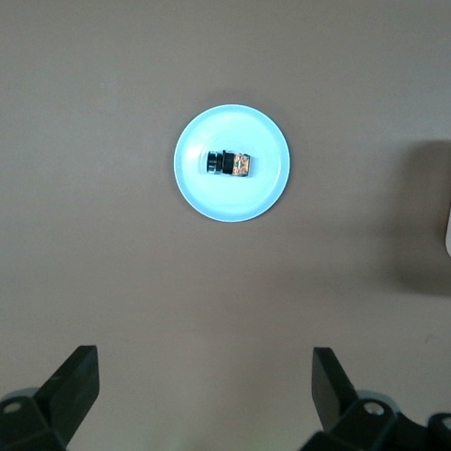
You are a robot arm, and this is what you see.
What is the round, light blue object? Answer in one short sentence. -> It is a shallow plate or dish.
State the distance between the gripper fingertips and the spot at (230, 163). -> 43.4 centimeters
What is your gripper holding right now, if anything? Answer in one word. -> Nothing
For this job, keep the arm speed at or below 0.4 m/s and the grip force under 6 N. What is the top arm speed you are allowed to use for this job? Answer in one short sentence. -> The top arm speed allowed is 0.4 m/s.
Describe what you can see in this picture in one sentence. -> Two black gripper fingers are open above a plain greyish surface, where a light blue plate holds a small black and copper-coloured part, and the edge of a white object shows at the right.
